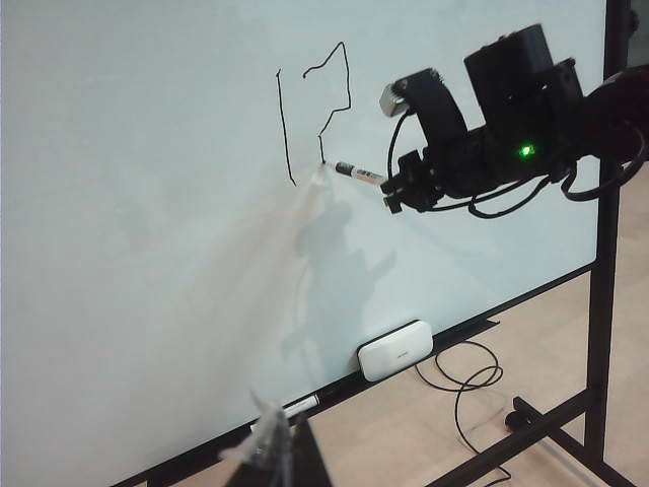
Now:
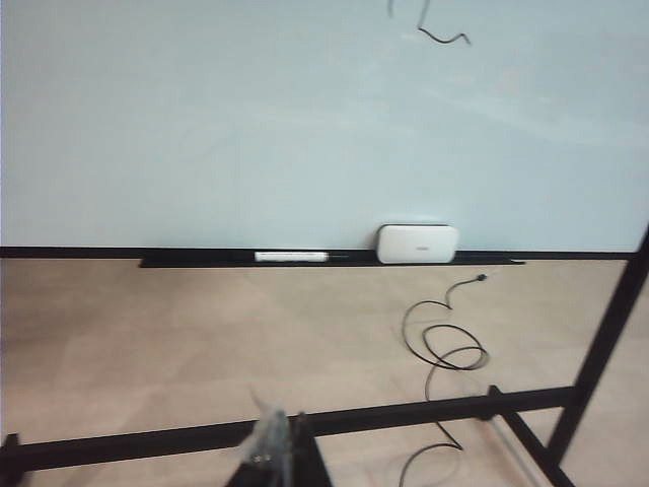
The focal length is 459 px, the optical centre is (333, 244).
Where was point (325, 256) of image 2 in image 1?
[315, 399]
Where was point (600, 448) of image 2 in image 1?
[635, 418]
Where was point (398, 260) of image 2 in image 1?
[384, 373]
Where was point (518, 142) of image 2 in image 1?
[450, 226]
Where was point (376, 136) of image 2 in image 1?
[321, 280]
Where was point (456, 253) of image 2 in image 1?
[433, 338]
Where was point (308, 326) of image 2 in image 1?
hidden
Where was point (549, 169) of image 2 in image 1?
[487, 234]
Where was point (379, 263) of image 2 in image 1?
[369, 383]
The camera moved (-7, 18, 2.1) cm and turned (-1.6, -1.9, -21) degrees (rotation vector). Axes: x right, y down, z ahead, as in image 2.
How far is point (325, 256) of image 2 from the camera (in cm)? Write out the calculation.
Same point in image 1: (315, 399)
Lens distortion: small
With the camera's turn undone = (315, 399) rotated by (1.6, 1.9, 21) degrees = (279, 371)
Disparity in y = 371 - 256 = 115 px
Pixels from centre = 371 - 244 = 127 px
Depth = (focal length * move down - pixels from centre * move ahead) / disparity = (459 * 18 - 127 * 2.1) / 115 = (8262 - 266.7) / 115 = 7995.3 / 115 = 69.5 cm
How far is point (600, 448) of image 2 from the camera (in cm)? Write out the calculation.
Same point in image 1: (635, 418)
Lens distortion: small
With the camera's turn undone = (635, 418) rotated by (1.6, 1.9, 21) degrees = (571, 507)
Disparity in y = 507 - 448 = 59 px
Pixels from centre = 507 - 244 = 263 px
Depth = (focal length * move down - pixels from centre * move ahead) / disparity = (459 * 18 - 263 * 2.1) / 59 = (8262 - 552.3) / 59 = 7709.7 / 59 = 130.7 cm
